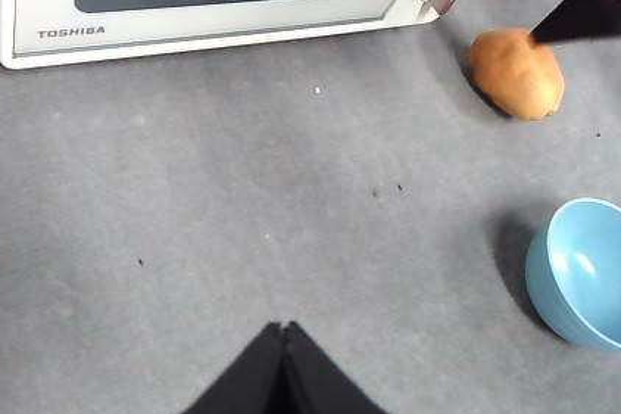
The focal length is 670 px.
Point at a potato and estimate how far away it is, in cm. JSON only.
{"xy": [517, 72], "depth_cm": 56.8}
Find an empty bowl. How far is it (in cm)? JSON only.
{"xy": [605, 276], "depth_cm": 54.2}
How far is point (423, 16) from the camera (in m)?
0.57
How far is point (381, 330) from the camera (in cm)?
46.2
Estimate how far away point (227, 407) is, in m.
0.10
